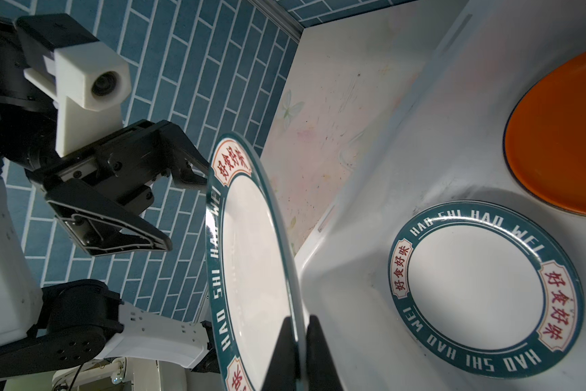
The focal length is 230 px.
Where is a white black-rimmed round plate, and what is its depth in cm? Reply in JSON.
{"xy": [485, 287], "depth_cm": 27.2}
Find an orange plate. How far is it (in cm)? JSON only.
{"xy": [562, 127], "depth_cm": 23.3}
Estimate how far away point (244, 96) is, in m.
0.674
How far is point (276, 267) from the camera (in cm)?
13.6
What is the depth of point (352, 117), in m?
0.467
